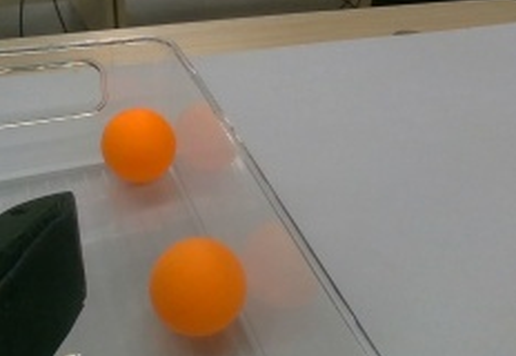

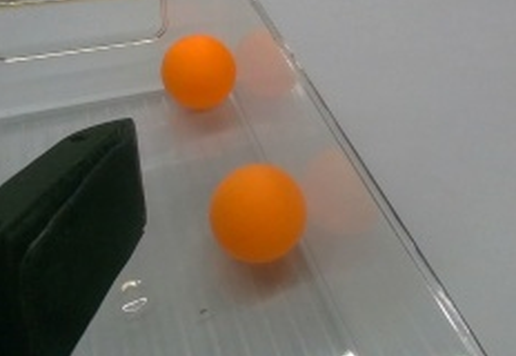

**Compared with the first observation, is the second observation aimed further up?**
no

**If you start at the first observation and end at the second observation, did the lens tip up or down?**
down

